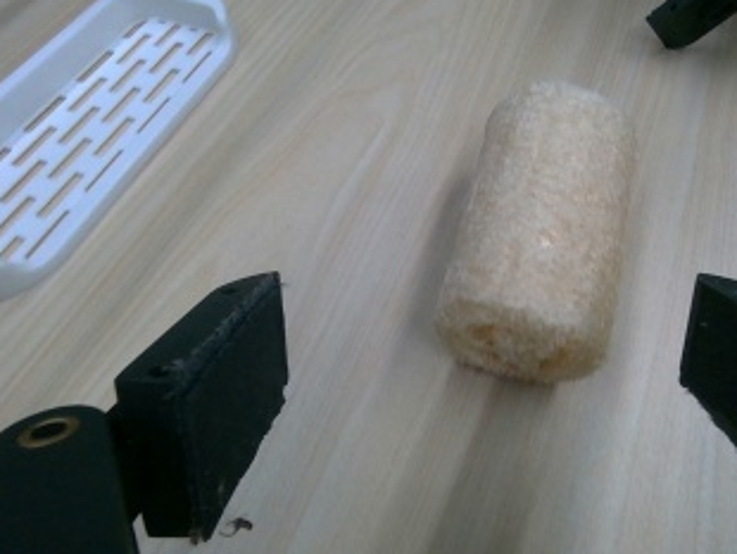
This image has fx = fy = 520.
Seen from the camera, the tan loofah sponge lies at a depth of 12 cm.
A gripper closing on the tan loofah sponge needs an opening of about 4 cm.
Lengthwise, the tan loofah sponge comes in at around 9 cm.
As far as I can tell, the white slotted tray is 21 cm from the camera.
